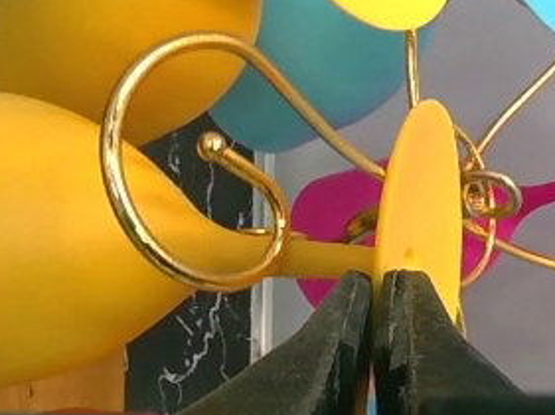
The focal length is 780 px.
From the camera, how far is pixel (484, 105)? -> 520 mm
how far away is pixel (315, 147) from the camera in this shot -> 648 mm
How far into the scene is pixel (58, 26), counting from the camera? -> 267 mm
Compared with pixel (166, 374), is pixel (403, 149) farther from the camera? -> no
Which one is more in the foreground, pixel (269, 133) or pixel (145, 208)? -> pixel (145, 208)
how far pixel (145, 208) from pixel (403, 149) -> 70 mm
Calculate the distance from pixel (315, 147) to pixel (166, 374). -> 219 mm
